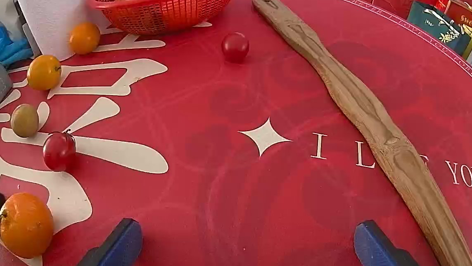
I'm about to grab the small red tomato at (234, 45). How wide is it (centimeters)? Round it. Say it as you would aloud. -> two centimetres
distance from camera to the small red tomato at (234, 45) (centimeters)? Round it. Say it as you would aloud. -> eighteen centimetres
